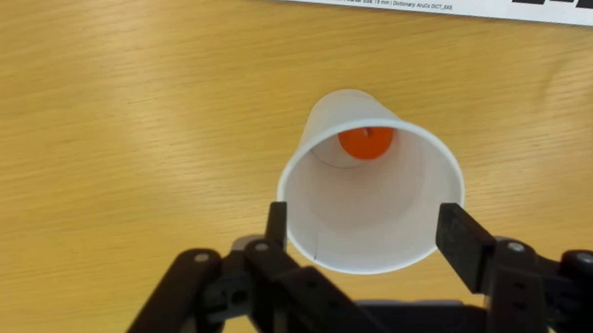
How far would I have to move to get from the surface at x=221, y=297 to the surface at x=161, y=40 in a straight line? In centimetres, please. ~19.5 cm
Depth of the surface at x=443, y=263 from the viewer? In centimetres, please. ~32.7 cm
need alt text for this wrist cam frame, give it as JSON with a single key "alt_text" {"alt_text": "A white cup with a small orange object inside, on a light wooden surface, with black gripper jaws in the foreground."}
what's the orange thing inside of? a white cup
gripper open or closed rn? open
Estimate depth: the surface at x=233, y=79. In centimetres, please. ~25.6 cm
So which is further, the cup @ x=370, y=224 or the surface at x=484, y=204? the surface at x=484, y=204
